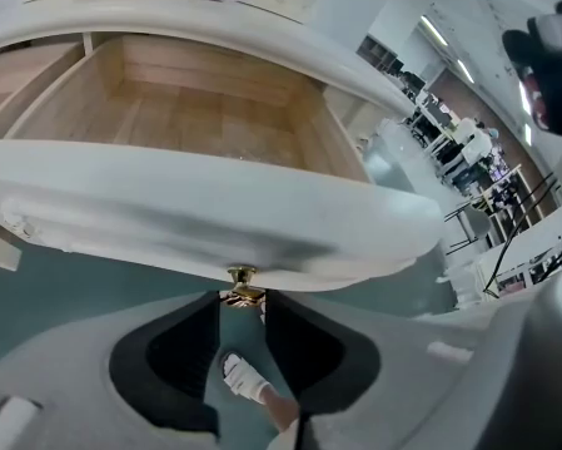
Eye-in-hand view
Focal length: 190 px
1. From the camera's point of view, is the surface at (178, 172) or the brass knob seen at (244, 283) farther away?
The brass knob seen at (244, 283) is farther.
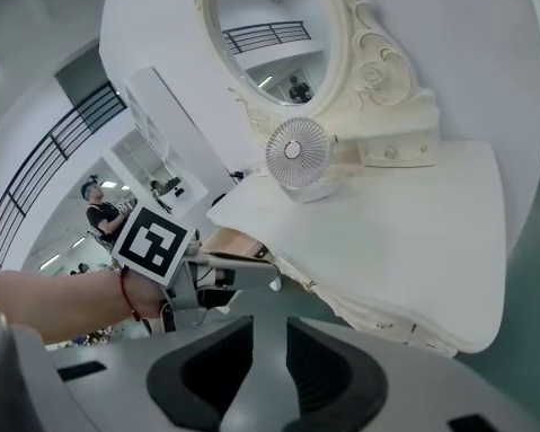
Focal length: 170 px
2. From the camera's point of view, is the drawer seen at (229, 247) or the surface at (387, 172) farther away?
The drawer seen at (229, 247) is farther.
